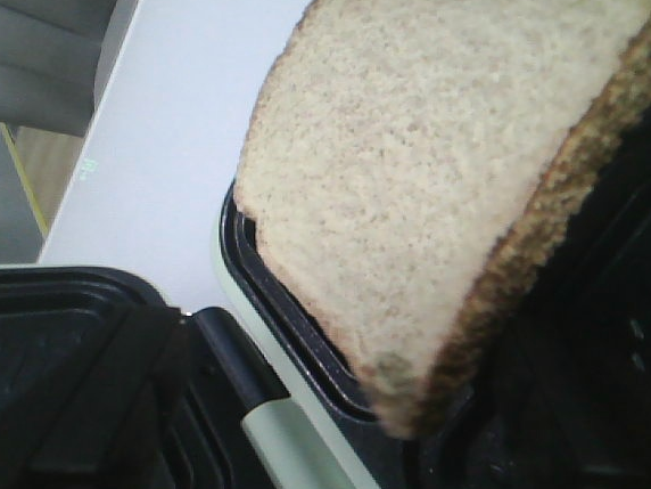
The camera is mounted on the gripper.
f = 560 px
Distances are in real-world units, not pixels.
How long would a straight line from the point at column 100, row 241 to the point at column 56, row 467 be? 41.2 cm
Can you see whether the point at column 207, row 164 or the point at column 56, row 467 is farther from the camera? the point at column 207, row 164
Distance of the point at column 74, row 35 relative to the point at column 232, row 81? 107.4 cm
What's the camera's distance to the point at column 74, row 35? 123.4 cm
